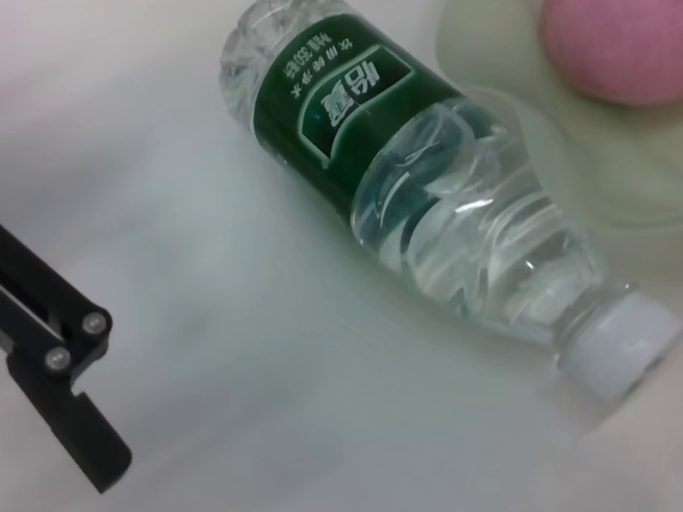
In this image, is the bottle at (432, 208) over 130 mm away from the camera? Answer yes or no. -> Yes.
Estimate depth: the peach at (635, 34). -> 233 mm.
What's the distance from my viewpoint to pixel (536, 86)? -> 261 mm.
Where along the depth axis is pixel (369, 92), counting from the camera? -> 226 mm.
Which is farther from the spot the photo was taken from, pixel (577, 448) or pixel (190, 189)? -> Pixel (190, 189).
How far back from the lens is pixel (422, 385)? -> 243 mm.
